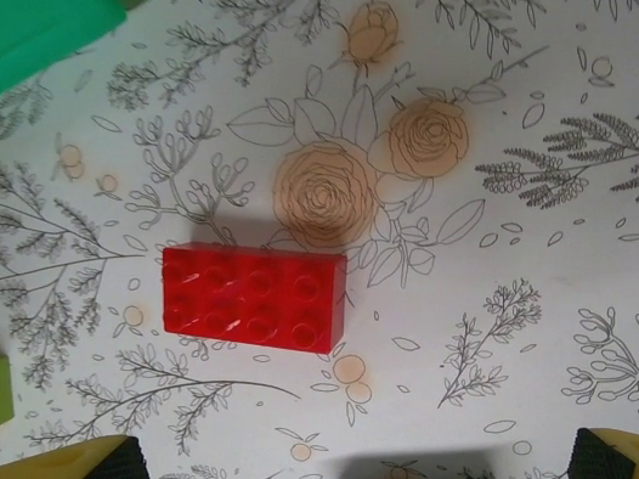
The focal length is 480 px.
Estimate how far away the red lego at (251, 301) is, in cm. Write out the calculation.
Real size ≈ 3.3 cm
Endpoints: (248, 342), (256, 249)
Apparent size = √((256 − 248)² + (342 − 249)²) = 93 px
Distance from the camera = focal length × real size / apparent size = 480 × 3.3 / 93 = 17.0 cm
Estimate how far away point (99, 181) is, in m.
0.19
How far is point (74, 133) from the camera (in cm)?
18.8
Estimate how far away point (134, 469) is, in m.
0.09
